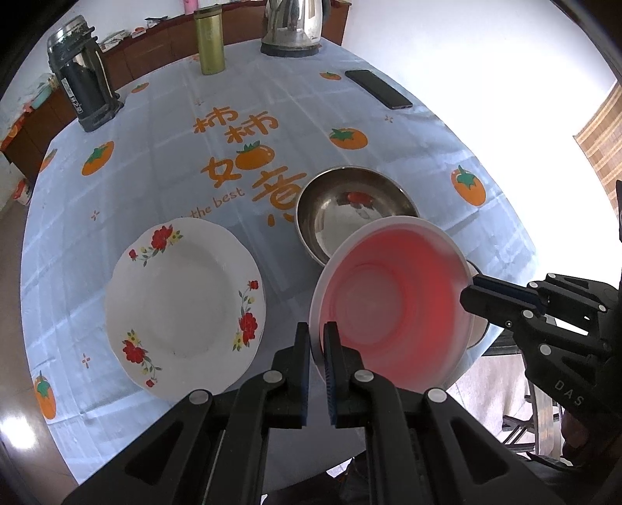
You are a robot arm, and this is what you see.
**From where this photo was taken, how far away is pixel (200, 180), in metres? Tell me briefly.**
The camera is separated from pixel (200, 180) by 0.286 m.

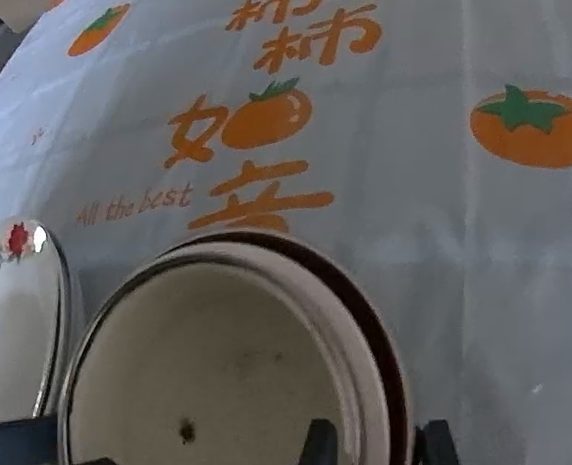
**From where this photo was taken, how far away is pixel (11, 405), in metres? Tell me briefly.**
The camera is separated from pixel (11, 405) by 0.236 m.

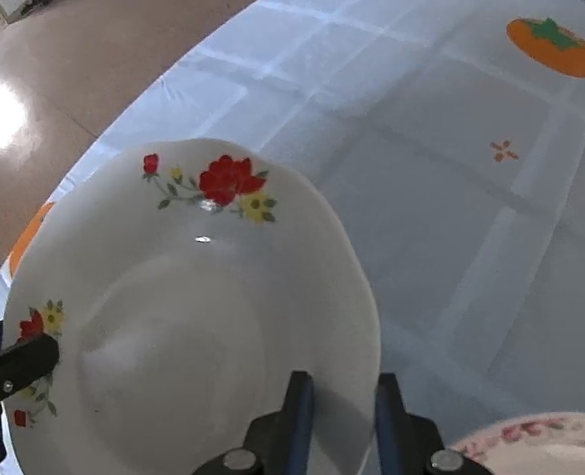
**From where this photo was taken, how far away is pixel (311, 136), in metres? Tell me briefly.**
The camera is separated from pixel (311, 136) by 0.258 m.

